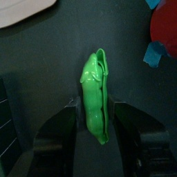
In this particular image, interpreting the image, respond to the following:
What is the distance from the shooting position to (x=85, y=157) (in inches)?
6.88

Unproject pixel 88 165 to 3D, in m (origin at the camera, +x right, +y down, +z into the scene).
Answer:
(-0.002, 0.095, 0.176)

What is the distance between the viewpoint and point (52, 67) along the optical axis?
152 millimetres

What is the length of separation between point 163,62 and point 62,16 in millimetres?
159

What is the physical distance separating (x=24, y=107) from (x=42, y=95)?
30mm

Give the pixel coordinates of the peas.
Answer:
(96, 97)

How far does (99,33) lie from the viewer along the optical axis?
153mm

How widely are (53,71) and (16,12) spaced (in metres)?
0.07

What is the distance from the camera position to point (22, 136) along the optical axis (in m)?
0.16

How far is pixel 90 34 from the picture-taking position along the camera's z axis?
0.499 ft

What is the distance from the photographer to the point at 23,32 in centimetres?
14.5

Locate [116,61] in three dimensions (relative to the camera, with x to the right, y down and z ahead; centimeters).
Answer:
(4.0, -2.9, 15.9)

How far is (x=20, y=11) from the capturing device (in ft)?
0.44

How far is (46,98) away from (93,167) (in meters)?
0.11

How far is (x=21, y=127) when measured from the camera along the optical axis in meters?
0.16
